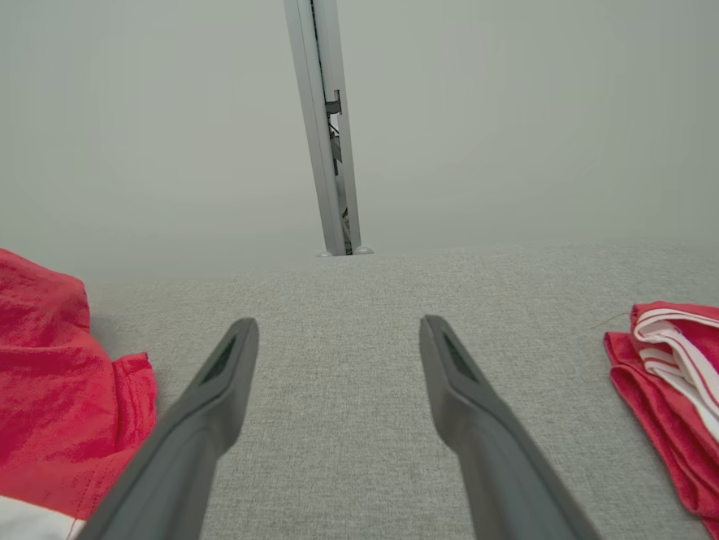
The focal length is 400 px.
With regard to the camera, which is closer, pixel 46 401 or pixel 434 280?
pixel 46 401

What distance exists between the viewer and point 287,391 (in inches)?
9.56

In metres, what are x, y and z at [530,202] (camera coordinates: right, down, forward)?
(0.278, -0.111, 0.682)

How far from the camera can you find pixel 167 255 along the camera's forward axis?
0.745m

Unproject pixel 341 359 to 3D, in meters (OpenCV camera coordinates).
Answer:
(-0.012, 0.059, 0.265)

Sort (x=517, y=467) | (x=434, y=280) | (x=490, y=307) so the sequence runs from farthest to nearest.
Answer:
(x=434, y=280) → (x=490, y=307) → (x=517, y=467)

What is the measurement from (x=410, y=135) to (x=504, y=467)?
634mm

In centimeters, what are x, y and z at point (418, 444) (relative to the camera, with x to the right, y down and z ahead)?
(3.0, 8.9, 20.3)

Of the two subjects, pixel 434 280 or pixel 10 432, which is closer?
pixel 10 432

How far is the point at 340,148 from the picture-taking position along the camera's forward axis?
0.667 meters

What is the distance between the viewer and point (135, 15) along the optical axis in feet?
1.886

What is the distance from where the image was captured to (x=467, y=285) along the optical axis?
345mm

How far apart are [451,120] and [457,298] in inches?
15.83

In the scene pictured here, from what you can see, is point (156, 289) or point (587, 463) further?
point (156, 289)

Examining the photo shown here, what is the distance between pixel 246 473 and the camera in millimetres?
194

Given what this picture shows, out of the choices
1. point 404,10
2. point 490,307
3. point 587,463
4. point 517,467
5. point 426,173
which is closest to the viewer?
point 517,467

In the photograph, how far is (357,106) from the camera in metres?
0.635

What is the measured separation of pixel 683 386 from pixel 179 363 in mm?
299

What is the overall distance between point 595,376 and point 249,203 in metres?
0.596

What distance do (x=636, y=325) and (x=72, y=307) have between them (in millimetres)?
370

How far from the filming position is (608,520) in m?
0.167

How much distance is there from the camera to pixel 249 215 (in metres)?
0.708

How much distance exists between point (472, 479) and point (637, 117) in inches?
27.96
